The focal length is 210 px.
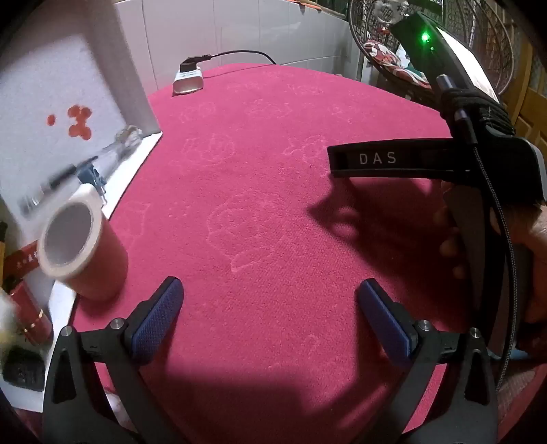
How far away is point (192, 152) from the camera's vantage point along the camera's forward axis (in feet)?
0.58

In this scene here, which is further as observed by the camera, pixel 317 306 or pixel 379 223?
pixel 379 223

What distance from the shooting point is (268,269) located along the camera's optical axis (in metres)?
0.11

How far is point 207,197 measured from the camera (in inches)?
5.58

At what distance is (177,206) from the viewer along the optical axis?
0.14m

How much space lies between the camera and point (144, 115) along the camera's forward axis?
6.93 inches

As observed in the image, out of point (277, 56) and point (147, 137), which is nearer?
point (147, 137)

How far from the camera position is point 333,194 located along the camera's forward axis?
146 millimetres

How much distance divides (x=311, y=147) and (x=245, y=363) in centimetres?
17.4

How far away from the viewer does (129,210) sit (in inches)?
5.31

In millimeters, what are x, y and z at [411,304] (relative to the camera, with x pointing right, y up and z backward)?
(83, -47, -96)

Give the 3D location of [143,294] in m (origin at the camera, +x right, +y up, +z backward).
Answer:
(-0.072, -0.040, -0.098)

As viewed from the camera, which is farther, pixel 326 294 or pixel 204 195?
pixel 204 195

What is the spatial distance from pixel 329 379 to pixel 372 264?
0.07 metres

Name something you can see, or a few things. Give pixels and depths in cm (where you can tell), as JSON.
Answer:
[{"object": "white tape roll", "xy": [68, 239]}, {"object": "clear glass bottle", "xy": [120, 147]}, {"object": "blue binder clip", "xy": [91, 174]}, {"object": "white box", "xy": [44, 102]}, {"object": "pen", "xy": [58, 181]}, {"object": "red cloth", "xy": [274, 205], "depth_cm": 13.8}]

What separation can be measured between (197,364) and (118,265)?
0.225 feet

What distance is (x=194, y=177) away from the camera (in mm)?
155

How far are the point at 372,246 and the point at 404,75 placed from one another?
942 mm
